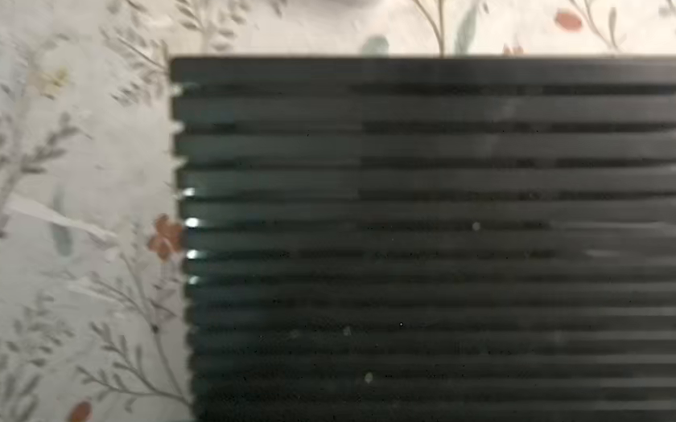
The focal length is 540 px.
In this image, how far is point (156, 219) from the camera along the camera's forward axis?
8.58 inches

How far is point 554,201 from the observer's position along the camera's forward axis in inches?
2.45

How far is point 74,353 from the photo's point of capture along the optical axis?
0.22 metres

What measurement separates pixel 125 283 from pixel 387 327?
0.17 meters

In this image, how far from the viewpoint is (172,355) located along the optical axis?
0.22 meters

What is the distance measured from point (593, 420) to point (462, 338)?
0.066 ft

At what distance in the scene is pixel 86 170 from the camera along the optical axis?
0.732 ft

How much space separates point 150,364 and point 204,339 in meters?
0.15

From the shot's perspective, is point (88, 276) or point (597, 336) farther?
point (88, 276)

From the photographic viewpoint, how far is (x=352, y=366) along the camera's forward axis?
0.07 m

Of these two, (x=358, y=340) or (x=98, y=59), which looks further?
(x=98, y=59)

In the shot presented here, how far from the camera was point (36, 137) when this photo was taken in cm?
22.7

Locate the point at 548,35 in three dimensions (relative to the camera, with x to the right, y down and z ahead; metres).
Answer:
(0.081, -0.063, 0.191)

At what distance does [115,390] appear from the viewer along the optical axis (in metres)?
0.22

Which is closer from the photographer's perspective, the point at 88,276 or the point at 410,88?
the point at 410,88

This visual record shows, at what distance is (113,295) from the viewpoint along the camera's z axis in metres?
0.22

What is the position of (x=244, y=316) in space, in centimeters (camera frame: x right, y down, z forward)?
(-1.1, 1.2, 7.3)

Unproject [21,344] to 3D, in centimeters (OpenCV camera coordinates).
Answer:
(-10.9, 4.2, 22.6)

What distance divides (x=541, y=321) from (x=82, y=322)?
194mm
